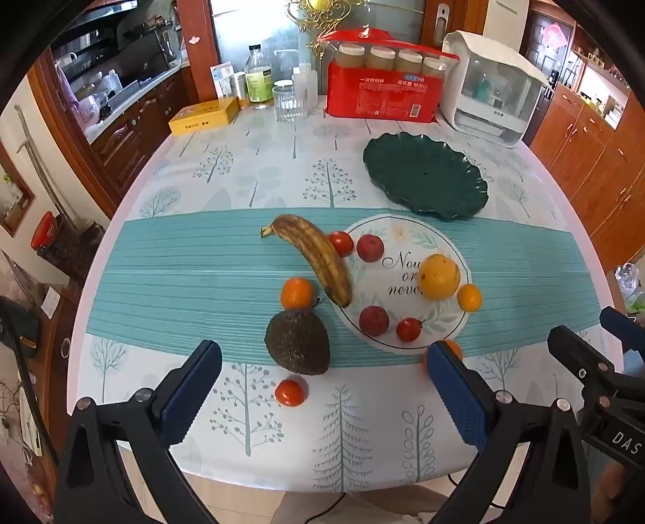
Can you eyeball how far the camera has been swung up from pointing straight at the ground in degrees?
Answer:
31 deg.
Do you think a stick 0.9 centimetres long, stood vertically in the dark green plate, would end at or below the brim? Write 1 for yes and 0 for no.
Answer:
1
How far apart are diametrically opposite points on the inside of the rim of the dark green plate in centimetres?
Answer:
21.9 centimetres.
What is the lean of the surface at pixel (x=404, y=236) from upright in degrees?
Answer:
88 deg.
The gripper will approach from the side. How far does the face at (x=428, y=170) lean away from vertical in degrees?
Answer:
89 deg.
